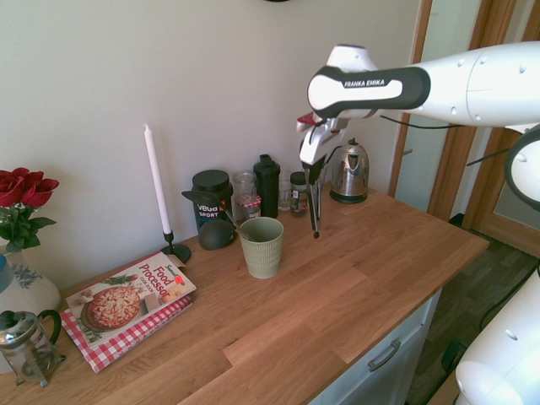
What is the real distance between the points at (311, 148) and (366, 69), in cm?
19.7
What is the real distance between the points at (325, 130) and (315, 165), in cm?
11.8
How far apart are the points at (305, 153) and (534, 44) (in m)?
0.445
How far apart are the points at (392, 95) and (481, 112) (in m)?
0.127
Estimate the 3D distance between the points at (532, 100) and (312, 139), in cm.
41.7
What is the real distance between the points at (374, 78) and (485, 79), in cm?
16.2
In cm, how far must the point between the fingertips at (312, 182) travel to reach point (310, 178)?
1.9
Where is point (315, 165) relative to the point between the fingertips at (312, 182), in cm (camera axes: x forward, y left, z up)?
-4.6, -0.1, 4.1
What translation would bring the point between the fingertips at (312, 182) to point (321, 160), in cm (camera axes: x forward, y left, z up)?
-5.8, -1.4, 5.3
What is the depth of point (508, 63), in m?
0.412
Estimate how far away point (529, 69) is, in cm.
39.3
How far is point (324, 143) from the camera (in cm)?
80.0
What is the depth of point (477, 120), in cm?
46.7
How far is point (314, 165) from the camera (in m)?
0.868
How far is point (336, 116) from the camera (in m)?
0.647
